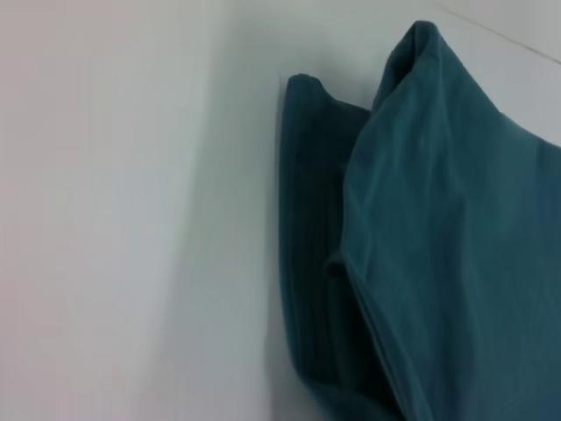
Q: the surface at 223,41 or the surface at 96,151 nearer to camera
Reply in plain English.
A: Of the surface at 223,41 and the surface at 96,151, the camera is closer to the surface at 96,151.
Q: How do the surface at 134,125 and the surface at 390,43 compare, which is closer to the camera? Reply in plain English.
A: Between the surface at 134,125 and the surface at 390,43, the one that comes first in depth is the surface at 134,125.
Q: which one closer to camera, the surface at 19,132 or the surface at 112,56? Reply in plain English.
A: Between the surface at 19,132 and the surface at 112,56, the lens is nearest to the surface at 19,132.
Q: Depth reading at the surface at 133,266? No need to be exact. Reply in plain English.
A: From the viewpoint of this photo, the surface at 133,266 is 0.20 meters away.
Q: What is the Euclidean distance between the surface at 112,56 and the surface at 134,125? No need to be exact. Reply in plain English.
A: A straight line from the surface at 112,56 to the surface at 134,125 would be 0.03 meters long.
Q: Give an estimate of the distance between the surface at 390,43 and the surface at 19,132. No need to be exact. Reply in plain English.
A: The direct distance between the surface at 390,43 and the surface at 19,132 works out to 0.22 meters.
